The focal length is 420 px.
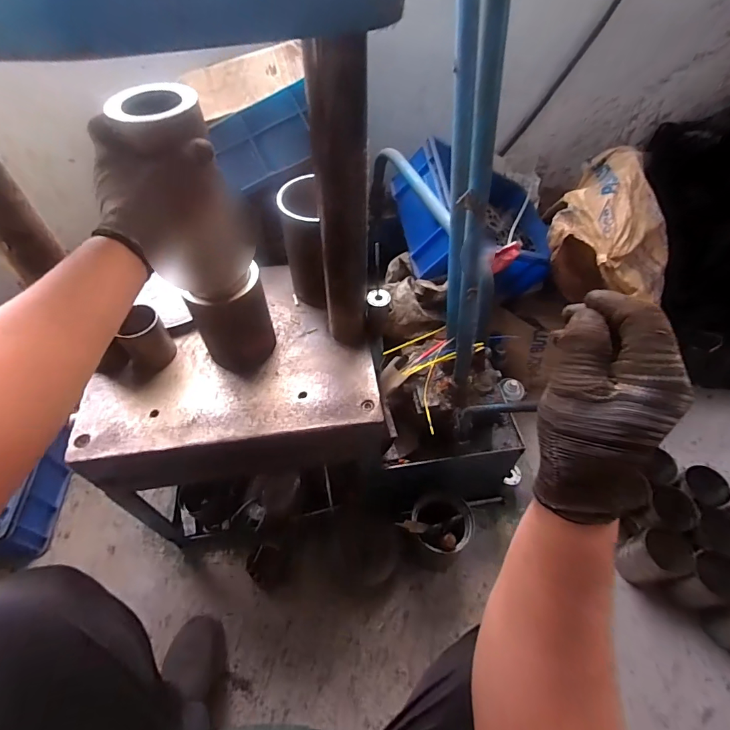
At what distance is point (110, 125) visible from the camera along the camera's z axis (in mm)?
406

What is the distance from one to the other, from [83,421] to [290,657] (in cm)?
58.6

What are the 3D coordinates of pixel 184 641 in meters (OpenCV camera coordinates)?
(-0.343, 0.526, 0.791)

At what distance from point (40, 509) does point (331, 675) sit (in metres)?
0.718

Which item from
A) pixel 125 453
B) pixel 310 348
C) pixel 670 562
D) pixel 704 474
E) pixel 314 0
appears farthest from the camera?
pixel 704 474

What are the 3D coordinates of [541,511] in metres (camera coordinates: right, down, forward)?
(0.126, 0.105, 0.298)

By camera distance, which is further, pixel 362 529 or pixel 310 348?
pixel 362 529

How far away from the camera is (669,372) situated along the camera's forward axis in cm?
24.2

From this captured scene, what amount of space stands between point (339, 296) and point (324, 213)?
140 mm

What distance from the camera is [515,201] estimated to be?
44.08 inches

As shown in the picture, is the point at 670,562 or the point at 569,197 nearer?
the point at 670,562

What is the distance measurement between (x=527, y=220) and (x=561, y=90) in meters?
0.315

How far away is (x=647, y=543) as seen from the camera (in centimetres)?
82.5

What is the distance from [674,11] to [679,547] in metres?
1.166

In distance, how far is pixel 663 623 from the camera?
2.742 ft

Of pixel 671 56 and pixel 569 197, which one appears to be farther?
pixel 671 56

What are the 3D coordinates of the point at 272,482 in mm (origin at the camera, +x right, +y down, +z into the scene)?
(-208, 264, 936)

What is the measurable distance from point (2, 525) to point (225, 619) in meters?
0.476

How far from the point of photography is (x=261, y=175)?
76.7 centimetres

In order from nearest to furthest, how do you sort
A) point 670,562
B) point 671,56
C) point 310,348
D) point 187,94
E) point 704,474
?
point 187,94 < point 310,348 < point 670,562 < point 704,474 < point 671,56

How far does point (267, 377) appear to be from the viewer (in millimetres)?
672

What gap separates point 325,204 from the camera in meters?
0.519

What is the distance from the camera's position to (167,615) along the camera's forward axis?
849 millimetres
